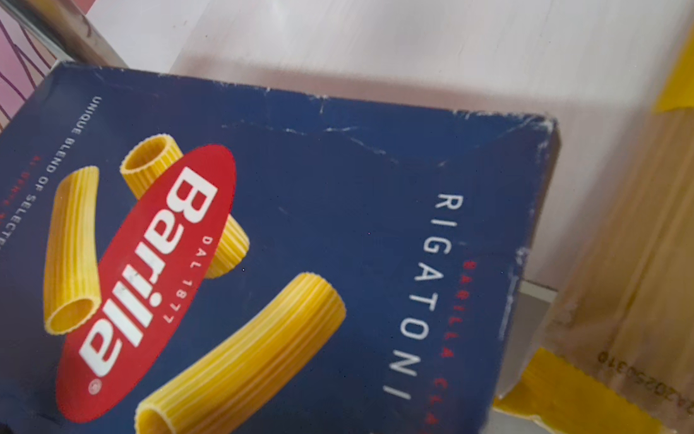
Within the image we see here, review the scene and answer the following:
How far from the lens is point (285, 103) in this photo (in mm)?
148

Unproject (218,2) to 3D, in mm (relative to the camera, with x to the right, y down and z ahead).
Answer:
(-103, -157, 323)

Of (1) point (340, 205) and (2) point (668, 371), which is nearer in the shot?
(1) point (340, 205)

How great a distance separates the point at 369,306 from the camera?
105 mm

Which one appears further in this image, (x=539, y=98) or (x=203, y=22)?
(x=203, y=22)

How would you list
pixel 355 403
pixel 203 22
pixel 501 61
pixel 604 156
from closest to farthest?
pixel 355 403, pixel 604 156, pixel 501 61, pixel 203 22

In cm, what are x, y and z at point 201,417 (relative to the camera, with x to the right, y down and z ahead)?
(-3.5, 4.5, 9.6)

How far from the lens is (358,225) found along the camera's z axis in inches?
4.66

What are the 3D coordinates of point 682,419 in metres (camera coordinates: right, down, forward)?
(0.097, 0.056, 0.142)

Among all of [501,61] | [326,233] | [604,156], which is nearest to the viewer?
[326,233]

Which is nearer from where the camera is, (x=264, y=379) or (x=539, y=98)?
(x=264, y=379)

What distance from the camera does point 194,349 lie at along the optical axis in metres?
0.106

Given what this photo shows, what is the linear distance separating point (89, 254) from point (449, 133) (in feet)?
0.379

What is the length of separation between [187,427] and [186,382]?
10mm

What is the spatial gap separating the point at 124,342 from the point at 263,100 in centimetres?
8.8

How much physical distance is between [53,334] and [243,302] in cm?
5.8

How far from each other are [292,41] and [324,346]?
0.762 feet

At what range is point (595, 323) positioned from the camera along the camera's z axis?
15.9 cm

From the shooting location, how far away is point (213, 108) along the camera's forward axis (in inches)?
5.94

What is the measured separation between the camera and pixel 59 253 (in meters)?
0.125

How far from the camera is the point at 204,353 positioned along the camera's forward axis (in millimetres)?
105

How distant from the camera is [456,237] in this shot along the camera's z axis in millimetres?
111

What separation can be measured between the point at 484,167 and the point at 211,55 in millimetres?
246
